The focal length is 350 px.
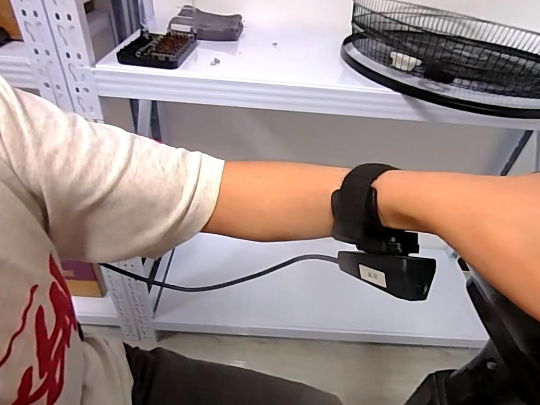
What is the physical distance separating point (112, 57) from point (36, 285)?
52.0 cm

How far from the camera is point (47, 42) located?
593mm

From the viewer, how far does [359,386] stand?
1110 millimetres

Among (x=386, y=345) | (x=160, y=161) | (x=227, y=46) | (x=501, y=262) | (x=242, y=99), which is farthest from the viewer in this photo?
(x=386, y=345)

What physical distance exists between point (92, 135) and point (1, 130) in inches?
2.27

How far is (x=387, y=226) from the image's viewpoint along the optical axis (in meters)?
0.238

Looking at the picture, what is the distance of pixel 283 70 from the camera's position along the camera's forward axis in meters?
0.904

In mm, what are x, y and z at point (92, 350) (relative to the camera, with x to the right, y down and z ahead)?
(-254, 212, 502)

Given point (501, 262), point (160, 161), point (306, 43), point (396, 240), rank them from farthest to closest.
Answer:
point (306, 43), point (160, 161), point (396, 240), point (501, 262)

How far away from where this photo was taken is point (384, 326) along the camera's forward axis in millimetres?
1158

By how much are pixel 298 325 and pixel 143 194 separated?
935mm

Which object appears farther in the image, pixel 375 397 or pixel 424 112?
pixel 375 397

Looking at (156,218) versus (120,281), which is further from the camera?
(120,281)

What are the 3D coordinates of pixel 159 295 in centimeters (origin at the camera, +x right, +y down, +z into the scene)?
(-36.4, 30.6, 115.1)

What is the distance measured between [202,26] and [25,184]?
0.663 m

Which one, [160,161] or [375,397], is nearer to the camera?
[160,161]

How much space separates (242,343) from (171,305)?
27.4 centimetres

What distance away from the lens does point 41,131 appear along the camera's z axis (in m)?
0.256

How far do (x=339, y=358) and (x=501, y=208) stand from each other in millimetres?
1140

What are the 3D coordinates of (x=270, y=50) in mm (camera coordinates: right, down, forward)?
(0, -381, 883)

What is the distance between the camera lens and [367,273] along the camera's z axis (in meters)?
0.263

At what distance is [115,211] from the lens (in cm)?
30.1

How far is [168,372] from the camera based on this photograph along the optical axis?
0.558 metres
